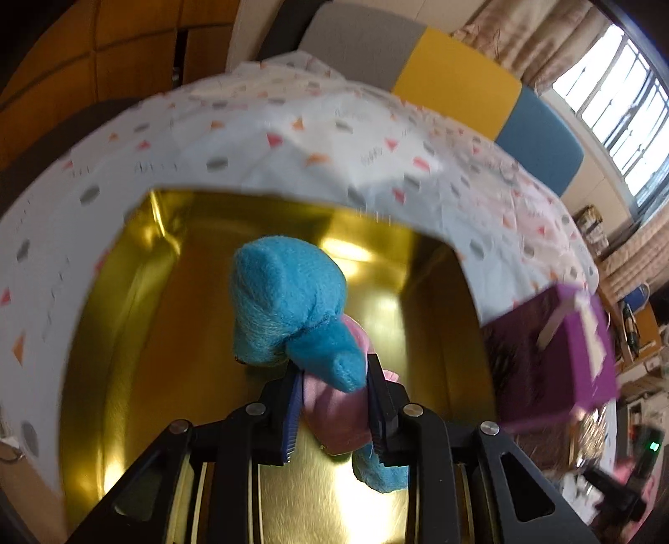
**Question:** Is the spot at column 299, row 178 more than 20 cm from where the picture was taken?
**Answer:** yes

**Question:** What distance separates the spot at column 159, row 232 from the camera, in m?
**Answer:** I'd say 0.188 m.

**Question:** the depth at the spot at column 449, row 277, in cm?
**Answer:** Maybe 21.9 cm.

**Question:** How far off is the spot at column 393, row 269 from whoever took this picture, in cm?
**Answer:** I'd say 24.6 cm.

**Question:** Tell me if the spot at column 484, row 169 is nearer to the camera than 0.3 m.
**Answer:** no

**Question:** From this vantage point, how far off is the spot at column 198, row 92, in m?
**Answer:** About 0.390 m from the camera.

